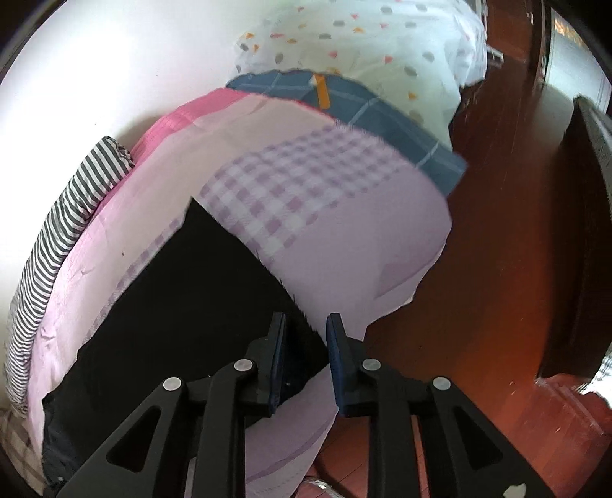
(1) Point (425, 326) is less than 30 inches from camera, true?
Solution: yep
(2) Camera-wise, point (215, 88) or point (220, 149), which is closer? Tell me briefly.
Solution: Point (220, 149), I think.
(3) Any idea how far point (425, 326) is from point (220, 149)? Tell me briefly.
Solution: About 22.3 inches.
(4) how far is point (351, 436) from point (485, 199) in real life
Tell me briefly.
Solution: Roughly 32.4 inches.
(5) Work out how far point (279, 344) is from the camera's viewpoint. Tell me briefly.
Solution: Roughly 3.6 inches from the viewpoint.
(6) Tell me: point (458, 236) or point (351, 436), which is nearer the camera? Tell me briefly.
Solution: I'd say point (351, 436).
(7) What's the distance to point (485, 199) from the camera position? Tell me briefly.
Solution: 23.5 inches, roughly.
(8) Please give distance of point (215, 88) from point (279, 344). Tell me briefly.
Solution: That's roughly 26.3 inches.
